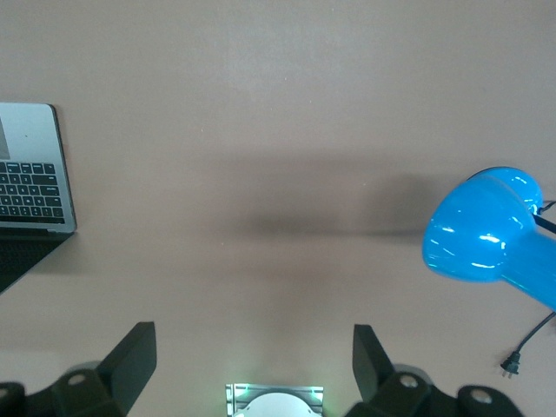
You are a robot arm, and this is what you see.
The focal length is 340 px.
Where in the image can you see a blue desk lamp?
(486, 231)
